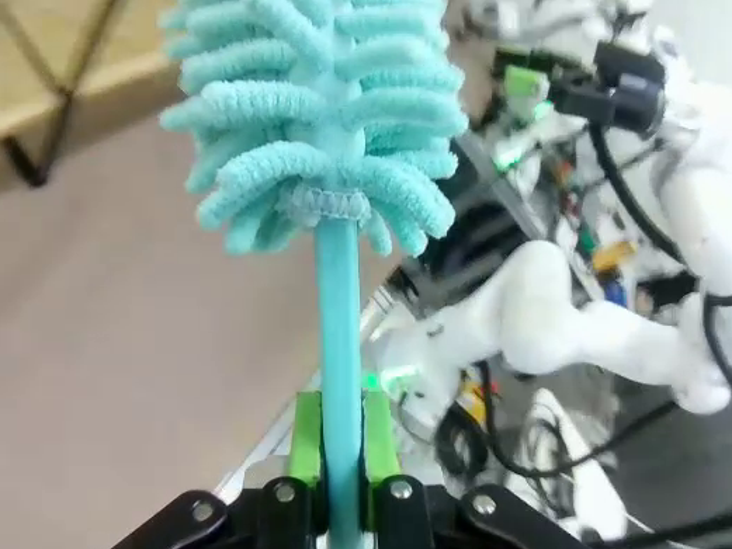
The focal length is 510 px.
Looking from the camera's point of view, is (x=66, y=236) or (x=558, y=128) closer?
(x=66, y=236)

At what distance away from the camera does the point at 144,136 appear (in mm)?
678

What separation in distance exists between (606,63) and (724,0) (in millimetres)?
2951

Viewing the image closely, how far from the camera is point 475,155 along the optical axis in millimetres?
1844

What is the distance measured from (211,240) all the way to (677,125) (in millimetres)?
603

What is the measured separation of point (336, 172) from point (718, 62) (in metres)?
3.413

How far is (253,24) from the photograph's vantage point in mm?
103

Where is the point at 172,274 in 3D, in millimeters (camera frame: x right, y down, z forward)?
(-251, -1, 630)

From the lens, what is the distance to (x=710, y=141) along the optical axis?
45.1cm

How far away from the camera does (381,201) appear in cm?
11.7

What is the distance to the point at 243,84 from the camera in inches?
3.88

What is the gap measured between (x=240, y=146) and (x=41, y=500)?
0.501 m

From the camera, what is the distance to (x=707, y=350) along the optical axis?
682mm

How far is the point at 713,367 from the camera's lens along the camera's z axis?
0.676 metres

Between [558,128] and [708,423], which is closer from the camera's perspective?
[558,128]

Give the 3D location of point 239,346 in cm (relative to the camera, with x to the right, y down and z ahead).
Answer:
(-16.7, 9.5, 65.7)

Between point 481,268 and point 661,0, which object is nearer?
point 481,268

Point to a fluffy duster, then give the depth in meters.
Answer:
(312, 76), 0.104 meters
